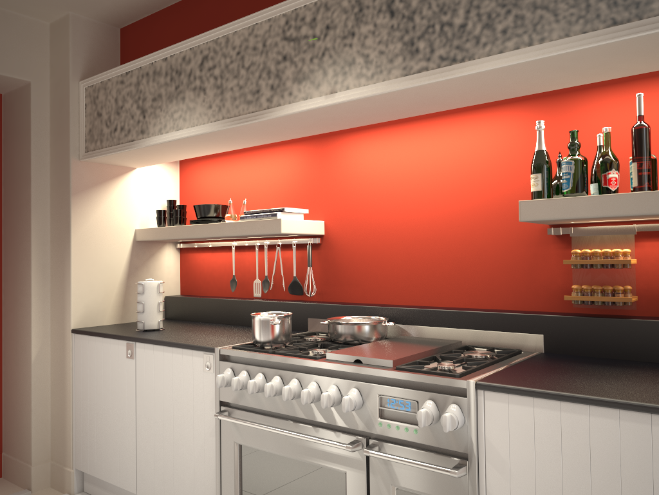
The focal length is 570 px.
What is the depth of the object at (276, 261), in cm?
354.2
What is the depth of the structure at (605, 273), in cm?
235.2
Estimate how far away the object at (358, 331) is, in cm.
282.7
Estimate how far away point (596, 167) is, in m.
2.30
